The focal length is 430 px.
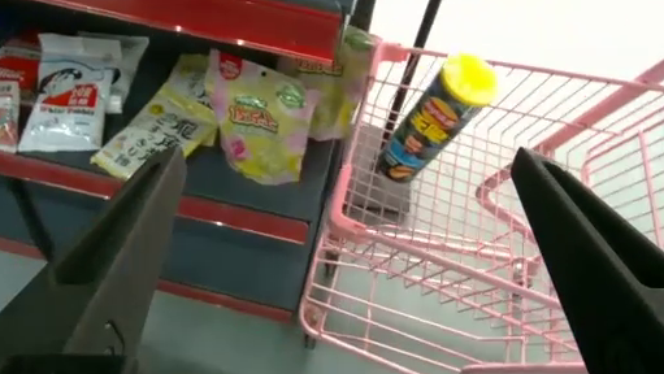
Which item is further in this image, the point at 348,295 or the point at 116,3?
the point at 348,295

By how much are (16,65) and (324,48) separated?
26.71 inches

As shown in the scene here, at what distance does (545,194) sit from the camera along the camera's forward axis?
0.347 ft

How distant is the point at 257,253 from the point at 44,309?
102.0cm

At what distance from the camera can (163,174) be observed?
4.00 inches

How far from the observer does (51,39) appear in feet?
2.410

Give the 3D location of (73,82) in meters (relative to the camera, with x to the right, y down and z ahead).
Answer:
(-0.448, -0.181, 0.718)

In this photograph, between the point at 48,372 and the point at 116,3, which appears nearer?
the point at 48,372

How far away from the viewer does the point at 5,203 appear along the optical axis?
3.443 ft

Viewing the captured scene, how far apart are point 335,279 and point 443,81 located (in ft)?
2.648

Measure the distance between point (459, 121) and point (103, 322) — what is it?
473mm

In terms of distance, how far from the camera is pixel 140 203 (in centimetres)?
9.2

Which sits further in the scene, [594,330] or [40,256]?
[40,256]

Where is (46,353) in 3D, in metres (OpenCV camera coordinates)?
(-0.041, 0.024, 0.061)

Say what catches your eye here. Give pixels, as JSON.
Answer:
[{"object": "pink wire cart", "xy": [471, 292]}]

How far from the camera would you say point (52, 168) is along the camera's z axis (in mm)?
693

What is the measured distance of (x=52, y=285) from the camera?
0.239 feet

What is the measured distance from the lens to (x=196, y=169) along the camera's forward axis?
0.714m
